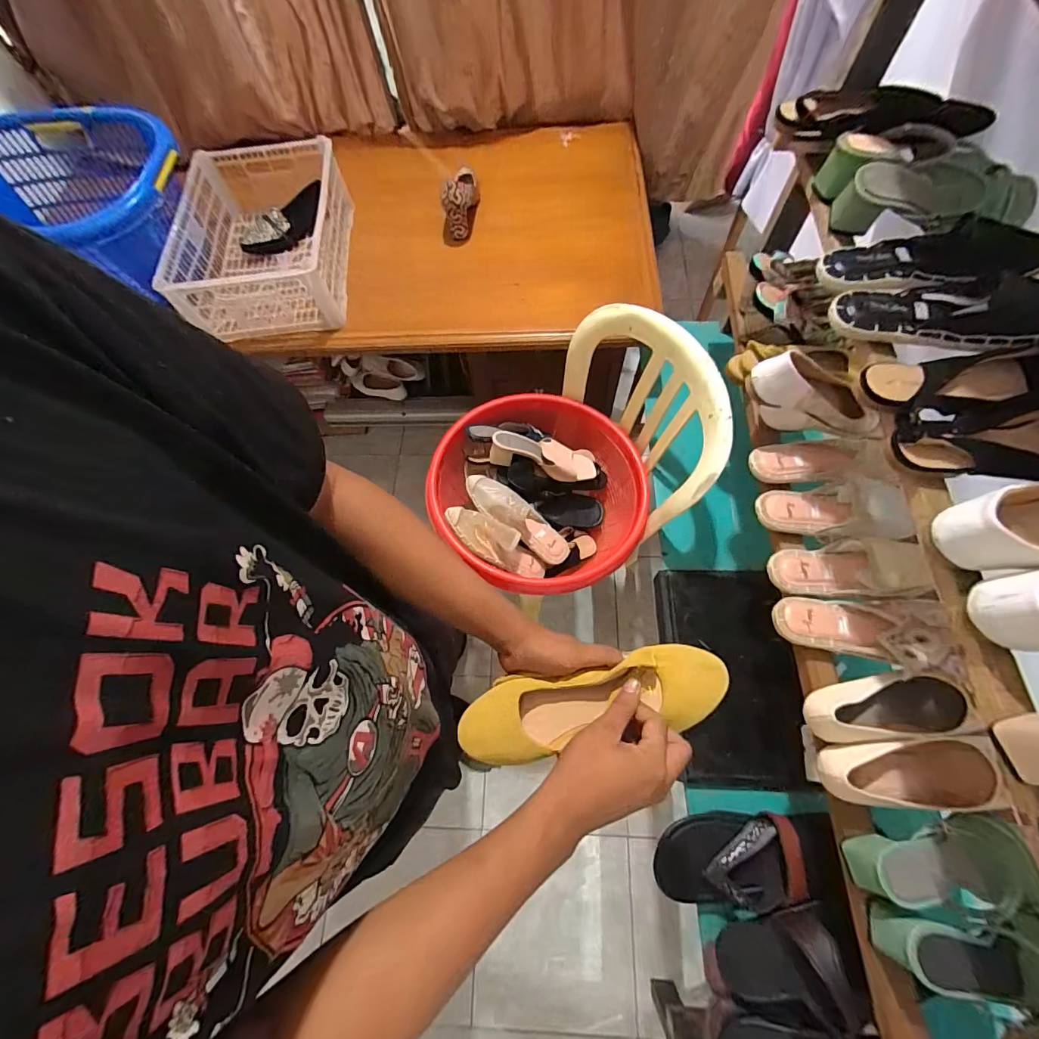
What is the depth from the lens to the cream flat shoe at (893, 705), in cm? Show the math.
Opposite edges: (802, 714), (969, 702)
Actual size across the line of sight ≈ 20.9 cm
Size in pixels = √((969 − 802)² + (714 − 702)²) = 167 px
Focal length ≈ 440 px
Depth = focal length × actual size / size in pixels = 440 × 20.9 / 167 = 55.1 cm
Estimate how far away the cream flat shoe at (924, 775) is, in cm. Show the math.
Opposite edges: (819, 781), (1002, 768)
Actual size across the line of sight ≈ 21.7 cm
Size in pixels = √((1002 − 819)² + (781 − 768)²) = 183 px
Depth = focal length × actual size / size in pixels = 440 × 21.7 / 183 = 52.2 cm
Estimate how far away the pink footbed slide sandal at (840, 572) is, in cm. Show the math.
Opposite edges: (767, 572), (930, 569)
Actual size across the line of sight ≈ 22.7 cm
Size in pixels = √((930 − 767)² + (572 − 569)²) = 163 px
Depth = focal length × actual size / size in pixels = 440 × 22.7 / 163 = 61.3 cm
